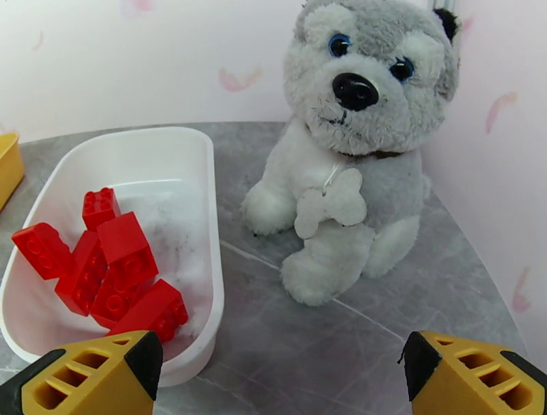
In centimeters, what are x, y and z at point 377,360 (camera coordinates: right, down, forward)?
(7.2, 11.1, 18.1)

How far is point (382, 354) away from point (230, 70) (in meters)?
0.40

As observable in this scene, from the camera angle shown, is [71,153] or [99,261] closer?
[99,261]

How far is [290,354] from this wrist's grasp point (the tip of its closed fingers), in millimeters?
106

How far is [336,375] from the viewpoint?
0.17m

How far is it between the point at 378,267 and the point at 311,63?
0.545 feet

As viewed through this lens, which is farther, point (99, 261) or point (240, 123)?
point (240, 123)

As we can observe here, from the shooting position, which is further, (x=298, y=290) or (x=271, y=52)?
(x=271, y=52)

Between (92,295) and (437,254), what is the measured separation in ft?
1.06

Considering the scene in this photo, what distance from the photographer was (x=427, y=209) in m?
0.32

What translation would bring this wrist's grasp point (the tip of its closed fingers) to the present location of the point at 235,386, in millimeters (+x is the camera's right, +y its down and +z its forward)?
(-31, 67, 70)

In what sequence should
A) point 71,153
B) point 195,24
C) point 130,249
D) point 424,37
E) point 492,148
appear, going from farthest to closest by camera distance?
point 195,24 → point 492,148 → point 71,153 → point 130,249 → point 424,37

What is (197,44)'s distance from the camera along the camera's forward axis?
0.35 m

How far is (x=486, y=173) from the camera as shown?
0.32 m

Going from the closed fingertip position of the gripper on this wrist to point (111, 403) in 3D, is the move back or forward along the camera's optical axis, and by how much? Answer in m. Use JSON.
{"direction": "back", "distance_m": 0.039}

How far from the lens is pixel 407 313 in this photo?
0.698 feet

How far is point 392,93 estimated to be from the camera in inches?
4.68

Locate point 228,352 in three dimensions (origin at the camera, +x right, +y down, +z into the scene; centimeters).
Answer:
(-3.5, 9.9, 17.9)

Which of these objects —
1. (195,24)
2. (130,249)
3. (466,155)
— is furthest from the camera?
(466,155)

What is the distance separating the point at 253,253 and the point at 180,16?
0.34m

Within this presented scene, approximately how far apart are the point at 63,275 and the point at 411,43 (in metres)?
0.27

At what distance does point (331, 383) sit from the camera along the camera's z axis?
166 millimetres

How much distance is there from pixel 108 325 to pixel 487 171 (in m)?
0.45

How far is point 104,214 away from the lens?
21.1 centimetres

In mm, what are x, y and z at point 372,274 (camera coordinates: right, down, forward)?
(79, 55, 232)

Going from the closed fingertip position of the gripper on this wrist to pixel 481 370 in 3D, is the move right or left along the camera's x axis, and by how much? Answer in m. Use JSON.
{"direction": "right", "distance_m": 0.055}

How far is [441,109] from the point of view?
13.7 cm
